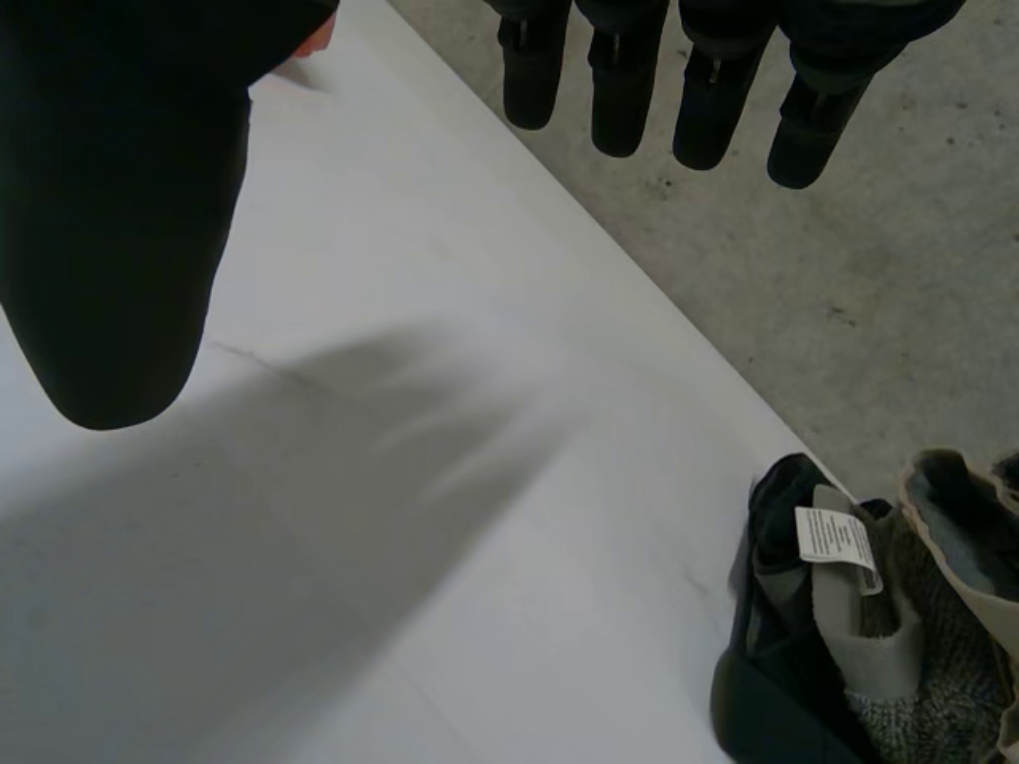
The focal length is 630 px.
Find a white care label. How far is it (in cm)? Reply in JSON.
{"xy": [836, 540], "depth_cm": 28.1}
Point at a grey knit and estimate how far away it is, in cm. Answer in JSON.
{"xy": [932, 670], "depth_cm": 21.6}
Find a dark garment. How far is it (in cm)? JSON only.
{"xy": [763, 701], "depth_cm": 23.4}
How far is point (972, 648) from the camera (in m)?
0.213
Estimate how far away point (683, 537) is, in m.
0.319
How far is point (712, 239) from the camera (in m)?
0.620
